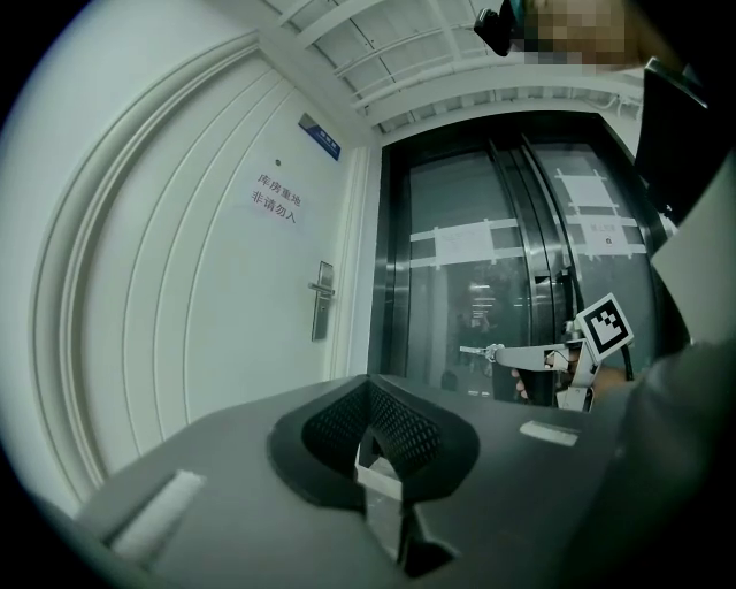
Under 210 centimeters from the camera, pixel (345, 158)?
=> Yes
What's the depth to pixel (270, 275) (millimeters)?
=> Approximately 530 millimeters
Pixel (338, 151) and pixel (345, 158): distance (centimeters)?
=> Approximately 6.5 centimeters
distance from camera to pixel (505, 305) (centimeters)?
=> Approximately 73.9 centimeters
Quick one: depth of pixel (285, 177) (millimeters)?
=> Approximately 561 millimeters
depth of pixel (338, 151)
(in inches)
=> Approximately 32.1 inches
